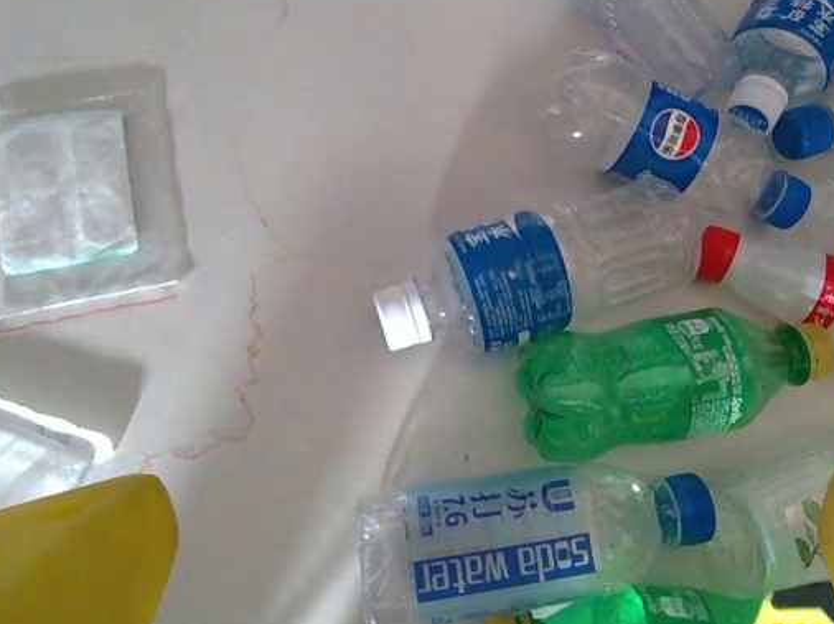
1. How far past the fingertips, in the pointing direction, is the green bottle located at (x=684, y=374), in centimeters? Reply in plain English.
In the pointing direction, the distance still to close between the jaws and the green bottle located at (x=684, y=374) is 17.5 centimeters.
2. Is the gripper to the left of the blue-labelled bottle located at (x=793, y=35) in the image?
yes
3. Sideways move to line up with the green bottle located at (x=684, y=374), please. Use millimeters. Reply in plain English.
Measured sideways from the fingers, the position of the green bottle located at (x=684, y=374) is 88 millimeters right.
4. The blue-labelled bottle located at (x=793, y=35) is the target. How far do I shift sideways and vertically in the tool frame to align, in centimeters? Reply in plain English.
Aligning the claw with the blue-labelled bottle located at (x=793, y=35) in the tool frame takes 16.8 centimeters right and 3.3 centimeters up.
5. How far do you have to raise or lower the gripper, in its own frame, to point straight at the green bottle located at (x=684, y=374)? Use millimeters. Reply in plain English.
For the arm to point straight at the green bottle located at (x=684, y=374), its up/down shift in the tool frame is 100 millimeters down.
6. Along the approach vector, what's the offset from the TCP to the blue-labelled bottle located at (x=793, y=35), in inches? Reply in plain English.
The axial distance from the jaws to the blue-labelled bottle located at (x=793, y=35) is 12.2 inches.
